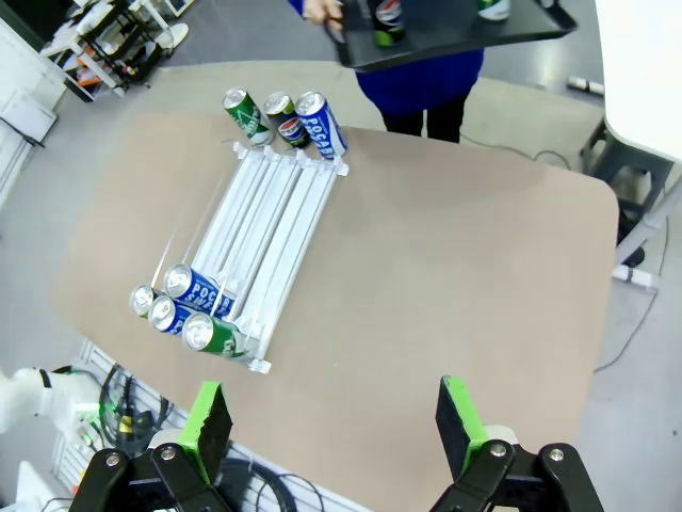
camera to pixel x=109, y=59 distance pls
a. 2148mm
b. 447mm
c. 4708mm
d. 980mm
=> a. 2148mm
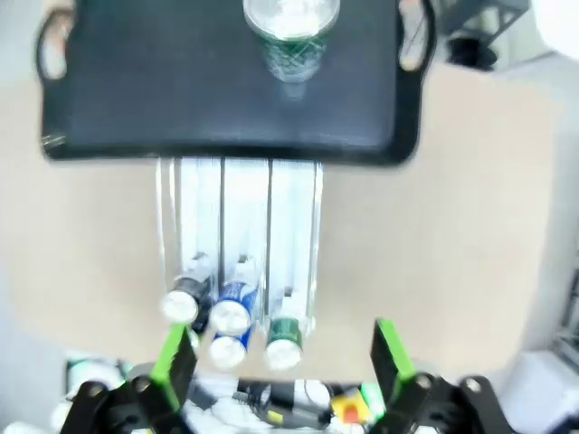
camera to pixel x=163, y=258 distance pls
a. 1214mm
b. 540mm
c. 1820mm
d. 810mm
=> b. 540mm
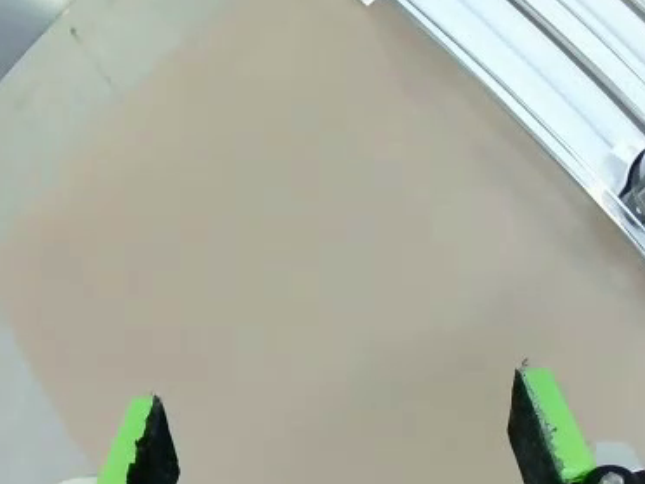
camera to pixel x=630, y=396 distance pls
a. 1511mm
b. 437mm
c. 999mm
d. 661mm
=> b. 437mm
